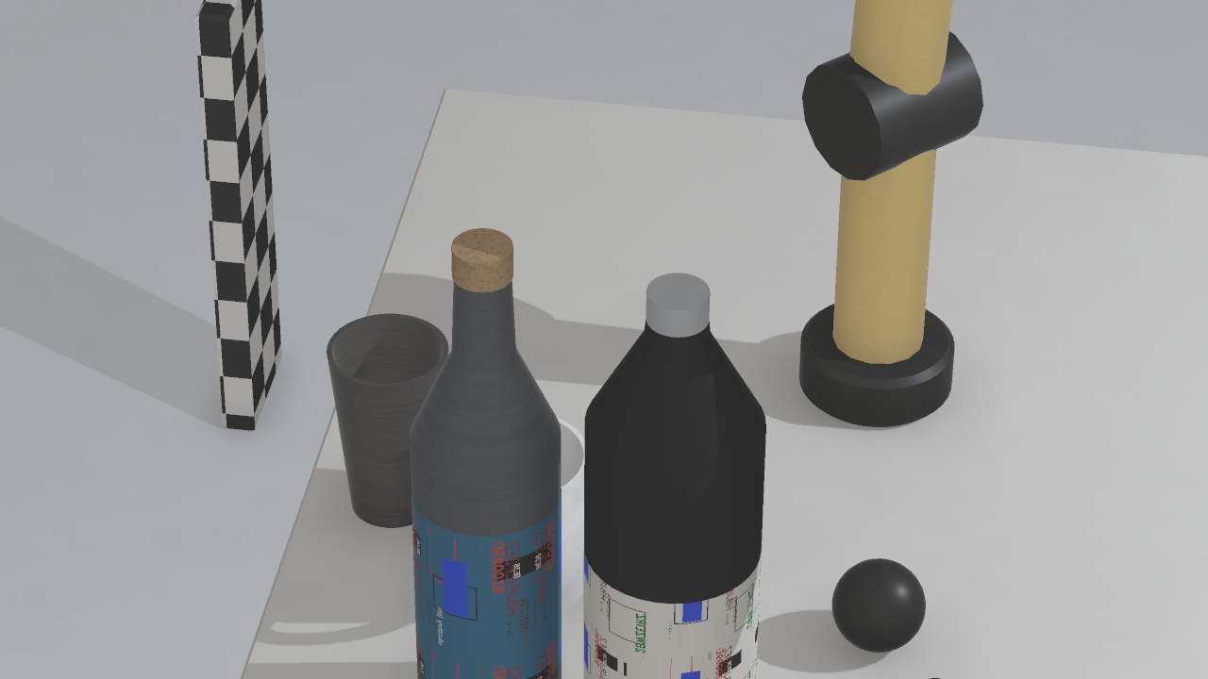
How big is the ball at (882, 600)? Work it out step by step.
Actual span: about 5.0 cm
Endpoints: (845, 638), (910, 573)
Span in the image = sqrt((910 - 845)^2 + (638 - 573)^2) = 92 px
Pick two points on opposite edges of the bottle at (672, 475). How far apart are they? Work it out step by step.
Actual span: about 8.7 cm
Endpoints: (584, 475), (763, 476)
Span in the image = sqrt((763 - 584)^2 + (476 - 475)^2) = 179 px
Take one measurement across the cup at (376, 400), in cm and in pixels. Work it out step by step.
Actual span: about 11.5 cm
Endpoints: (353, 509), (395, 314)
Span in the image = sqrt((395 - 353)^2 + (509 - 314)^2) = 199 px
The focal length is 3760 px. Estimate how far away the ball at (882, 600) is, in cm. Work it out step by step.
Distance from the camera = focal length * actual span / span in the image = 3760 * 5.0 / 92 = 204.3 cm
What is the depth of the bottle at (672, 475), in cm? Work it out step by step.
Distance from the camera = focal length * actual span / span in the image = 3760 * 8.7 / 179 = 182.7 cm
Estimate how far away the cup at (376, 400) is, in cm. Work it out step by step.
Distance from the camera = focal length * actual span / span in the image = 3760 * 11.5 / 199 = 217.3 cm
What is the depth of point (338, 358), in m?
2.088
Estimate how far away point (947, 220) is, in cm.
236.6
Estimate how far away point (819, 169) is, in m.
2.411
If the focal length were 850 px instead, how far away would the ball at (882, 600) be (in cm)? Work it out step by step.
Distance from the camera = focal length * actual span / span in the image = 850 * 5.0 / 92 = 46.2 cm
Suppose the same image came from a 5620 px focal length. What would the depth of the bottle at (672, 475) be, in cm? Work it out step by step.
Distance from the camera = focal length * actual span / span in the image = 5620 * 8.7 / 179 = 273.2 cm
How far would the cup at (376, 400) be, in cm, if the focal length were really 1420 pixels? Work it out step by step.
Distance from the camera = focal length * actual span / span in the image = 1420 * 11.5 / 199 = 82.1 cm
